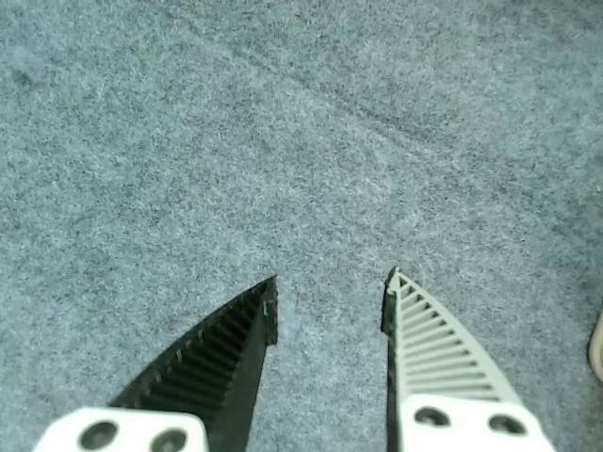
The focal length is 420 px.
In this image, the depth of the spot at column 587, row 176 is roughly 19.6 centimeters.
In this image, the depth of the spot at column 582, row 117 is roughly 19.6 centimeters.
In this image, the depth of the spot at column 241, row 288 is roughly 21.0 centimeters.
